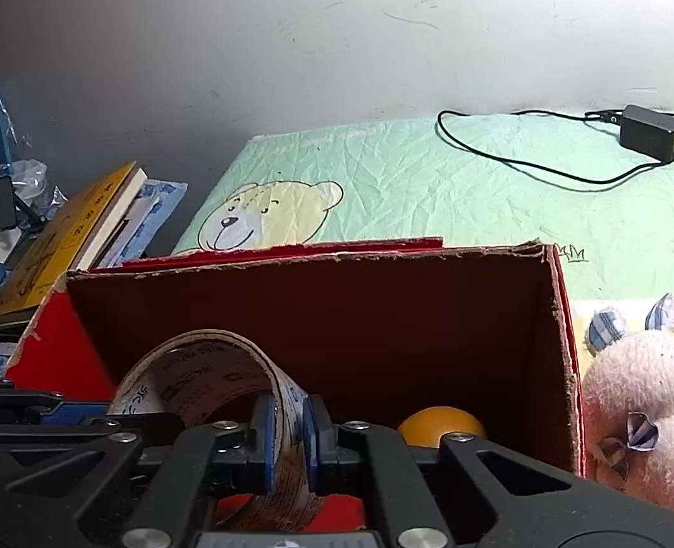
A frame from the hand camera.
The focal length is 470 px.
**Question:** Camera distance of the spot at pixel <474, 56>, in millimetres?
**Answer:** I'd estimate 499 mm.

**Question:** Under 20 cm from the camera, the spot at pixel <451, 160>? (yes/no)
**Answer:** No

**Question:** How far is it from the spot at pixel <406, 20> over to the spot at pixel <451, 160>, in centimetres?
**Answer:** My estimate is 17.4 cm.

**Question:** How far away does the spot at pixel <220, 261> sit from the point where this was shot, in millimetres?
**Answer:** 249 mm.

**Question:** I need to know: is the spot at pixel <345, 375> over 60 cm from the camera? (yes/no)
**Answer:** No

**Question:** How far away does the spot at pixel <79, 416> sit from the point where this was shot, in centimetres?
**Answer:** Depth: 16.6 cm.

